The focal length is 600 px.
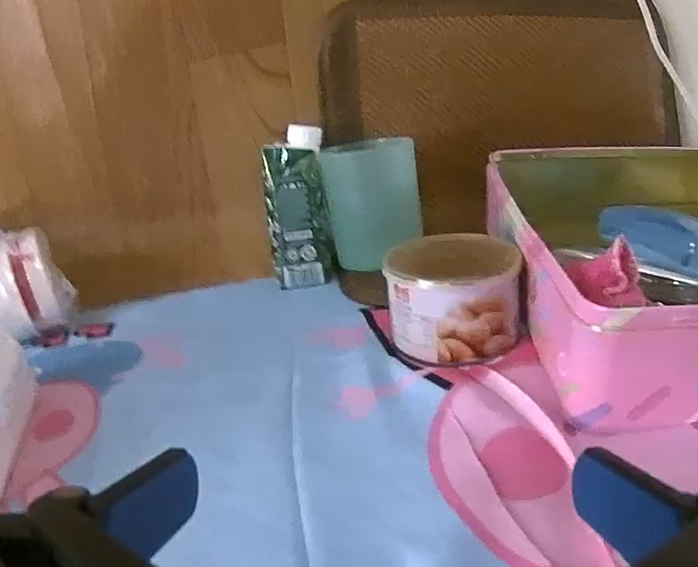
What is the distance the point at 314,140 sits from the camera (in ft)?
1.642

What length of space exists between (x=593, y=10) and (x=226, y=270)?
44.6 cm

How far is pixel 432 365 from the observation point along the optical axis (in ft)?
1.204

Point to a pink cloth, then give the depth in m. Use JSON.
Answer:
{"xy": [608, 281], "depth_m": 0.310}

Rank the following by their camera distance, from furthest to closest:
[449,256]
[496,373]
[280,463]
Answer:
[449,256], [496,373], [280,463]

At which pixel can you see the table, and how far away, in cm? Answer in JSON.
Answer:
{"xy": [250, 403], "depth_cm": 34.7}

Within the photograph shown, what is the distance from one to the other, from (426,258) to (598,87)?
1.029ft

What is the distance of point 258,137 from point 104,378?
0.270 metres

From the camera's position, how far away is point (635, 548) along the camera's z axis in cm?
10.1

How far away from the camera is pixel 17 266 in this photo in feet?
1.436

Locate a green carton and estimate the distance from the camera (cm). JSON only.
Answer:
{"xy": [297, 212], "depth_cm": 50.0}

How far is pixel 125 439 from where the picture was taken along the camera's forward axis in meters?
0.324

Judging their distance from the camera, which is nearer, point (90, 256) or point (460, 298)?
point (460, 298)

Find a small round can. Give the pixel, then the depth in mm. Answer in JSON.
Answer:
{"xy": [454, 298], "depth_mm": 346}

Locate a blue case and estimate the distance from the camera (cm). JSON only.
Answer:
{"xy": [667, 239], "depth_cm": 38.2}

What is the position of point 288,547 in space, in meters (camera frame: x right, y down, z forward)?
(-0.028, 0.113, 0.242)

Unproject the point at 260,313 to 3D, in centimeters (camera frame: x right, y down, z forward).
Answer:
(-6.9, 2.3, 46.4)

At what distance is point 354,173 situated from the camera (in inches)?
19.13

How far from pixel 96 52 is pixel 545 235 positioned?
44.0 cm

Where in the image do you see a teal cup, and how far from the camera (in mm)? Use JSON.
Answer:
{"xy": [372, 202], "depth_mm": 494}

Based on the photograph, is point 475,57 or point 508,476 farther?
point 475,57

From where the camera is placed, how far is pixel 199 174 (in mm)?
549

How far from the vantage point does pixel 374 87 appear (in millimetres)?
524
